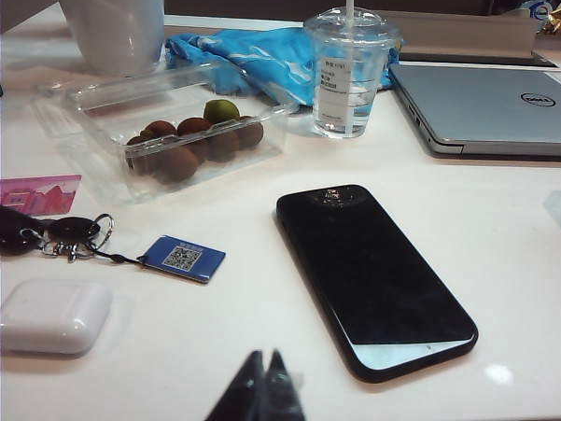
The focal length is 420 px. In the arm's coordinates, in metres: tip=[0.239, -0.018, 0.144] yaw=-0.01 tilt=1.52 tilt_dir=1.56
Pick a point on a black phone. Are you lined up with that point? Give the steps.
Black phone: at (373, 276)
Spot straight below the gripper: below the image
Error right in the image ≈ 0.056 m
Error up in the image ≈ 0.151 m
Image right, in the arm's axes = (cos(yaw), sin(yaw)) = (cos(-0.01), sin(-0.01)) = (1.000, -0.010)
Image up, in the arm's axes = (-sin(yaw), cos(yaw)) = (0.010, 1.000)
Move = error right * image right + error up * image up = 0.056 * (1.000, -0.010) + 0.151 * (0.010, 1.000) = (0.058, 0.150) m
New position = tip + move = (0.239, -0.018) + (0.058, 0.150) = (0.297, 0.132) m
Length of the move = sqrt(0.058^2 + 0.150^2) = 0.161 m
Lined up (within 0.02 m)? 0.161 >= 0.02, so no
